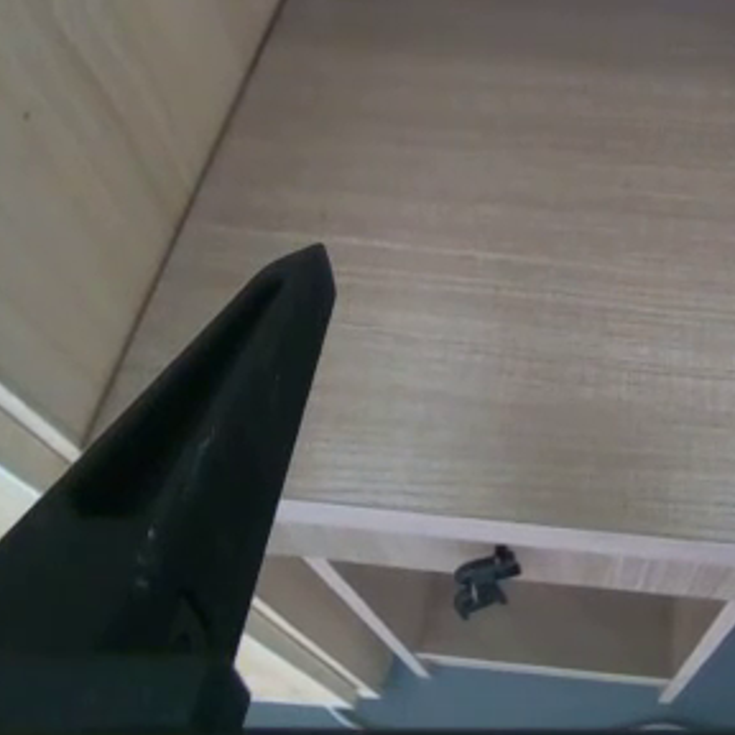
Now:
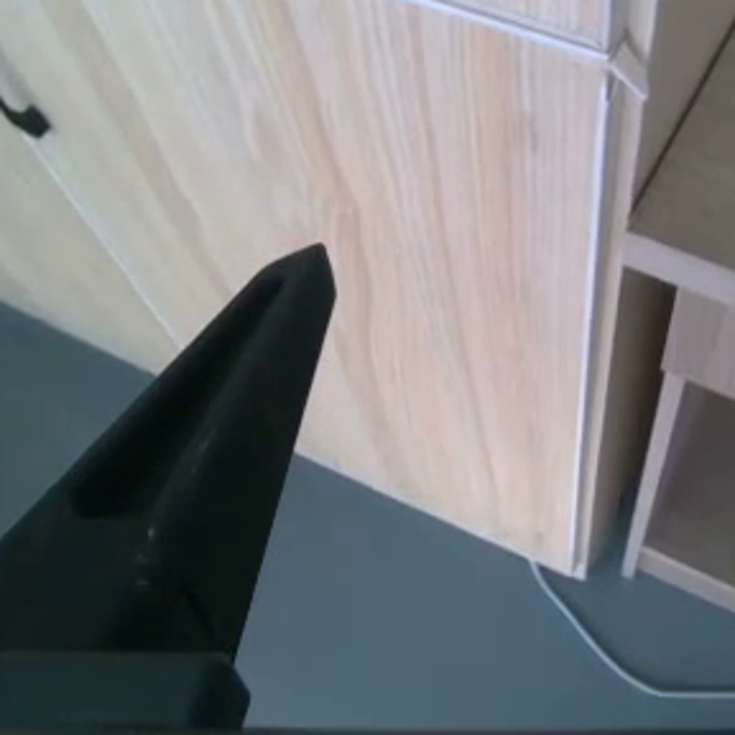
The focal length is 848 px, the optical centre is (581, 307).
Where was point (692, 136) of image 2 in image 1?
[155, 326]
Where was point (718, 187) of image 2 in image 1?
hidden
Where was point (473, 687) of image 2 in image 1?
out of view
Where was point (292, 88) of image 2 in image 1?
out of view
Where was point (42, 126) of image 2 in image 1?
out of view
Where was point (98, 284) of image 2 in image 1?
out of view
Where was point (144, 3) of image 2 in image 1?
out of view
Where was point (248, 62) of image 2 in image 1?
out of view
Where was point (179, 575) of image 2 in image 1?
on the gripper
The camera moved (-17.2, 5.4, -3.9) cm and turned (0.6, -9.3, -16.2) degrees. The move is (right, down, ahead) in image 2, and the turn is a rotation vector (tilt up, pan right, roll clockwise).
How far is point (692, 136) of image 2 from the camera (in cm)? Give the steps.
In image 1: (155, 326)
Lens distortion: small
Without the rotation = (155, 326) rotated by (-0.6, 9.3, 16.2) degrees = (324, 240)
Shift in x = 324 − 692 = -368 px
Pixels from centre = 324 − 581 = -257 px
Depth = (focal length × move right − pixels from centre × move ahead) / shift = (848 × (-17.2) − (-257) × (-3.9)) / (-368) = (-14585.6 − 1002.3) / (-368) = -15587.9 / (-368) = 42.4 cm
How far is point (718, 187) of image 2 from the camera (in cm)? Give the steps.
In image 1: hidden, so can't triangulate
Depth ≈ 40.3 cm
